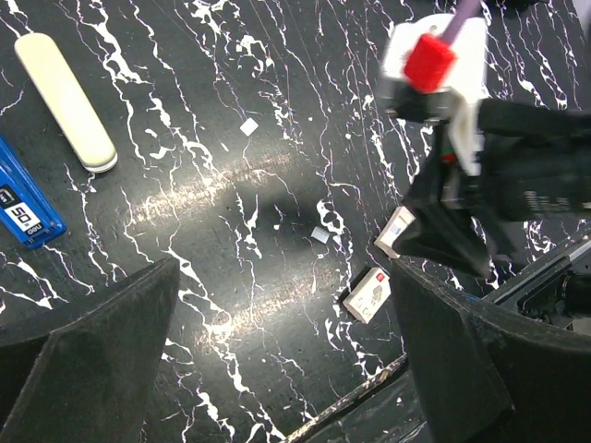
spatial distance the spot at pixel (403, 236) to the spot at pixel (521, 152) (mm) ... 105
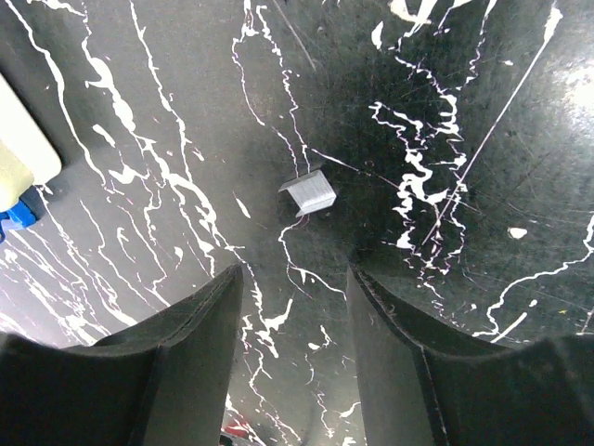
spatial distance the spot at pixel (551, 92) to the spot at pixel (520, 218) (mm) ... 40
